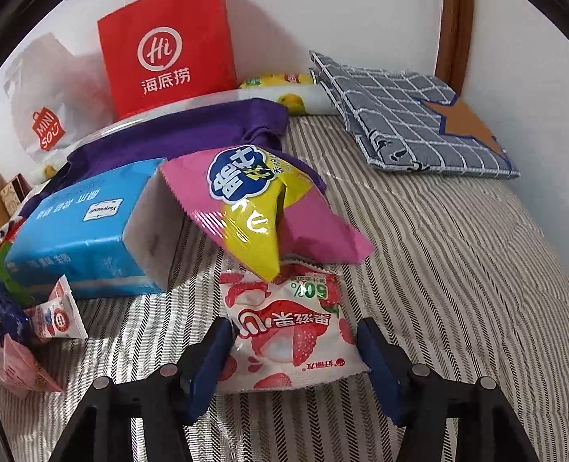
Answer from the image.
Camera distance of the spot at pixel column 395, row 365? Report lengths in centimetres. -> That's 6.9 centimetres.
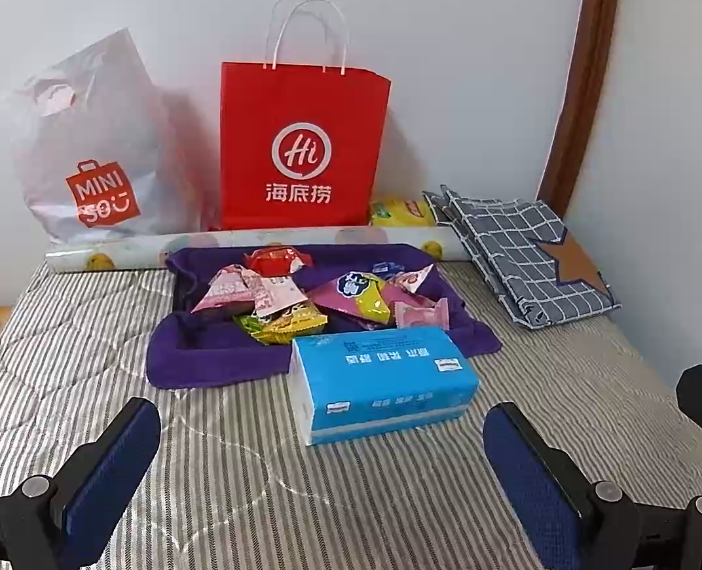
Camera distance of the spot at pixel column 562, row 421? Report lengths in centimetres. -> That's 38.4 centimetres.
